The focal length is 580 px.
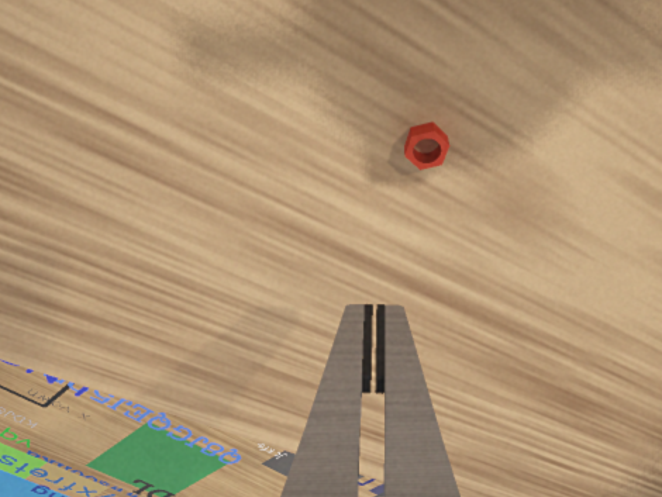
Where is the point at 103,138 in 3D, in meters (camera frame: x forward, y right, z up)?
(0.148, -0.056, 0.027)

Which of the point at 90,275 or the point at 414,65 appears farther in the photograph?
the point at 90,275

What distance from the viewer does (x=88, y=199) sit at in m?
0.160

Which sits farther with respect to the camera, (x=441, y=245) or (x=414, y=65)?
(x=441, y=245)

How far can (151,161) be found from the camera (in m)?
0.151

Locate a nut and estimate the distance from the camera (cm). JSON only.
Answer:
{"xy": [428, 156], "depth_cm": 14.3}

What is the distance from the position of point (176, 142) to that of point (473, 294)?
96 mm

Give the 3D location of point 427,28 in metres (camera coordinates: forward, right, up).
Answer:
(0.125, 0.021, 0.048)

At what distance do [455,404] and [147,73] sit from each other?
0.499 feet

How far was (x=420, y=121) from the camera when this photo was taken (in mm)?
139

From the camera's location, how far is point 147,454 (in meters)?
0.247

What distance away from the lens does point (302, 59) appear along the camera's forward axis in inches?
5.18

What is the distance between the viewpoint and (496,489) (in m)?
0.249

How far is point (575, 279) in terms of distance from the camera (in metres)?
0.168

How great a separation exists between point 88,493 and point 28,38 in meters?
0.216

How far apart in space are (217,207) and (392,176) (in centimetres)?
4.8

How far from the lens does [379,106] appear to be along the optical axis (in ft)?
0.451

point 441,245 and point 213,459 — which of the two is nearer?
point 441,245
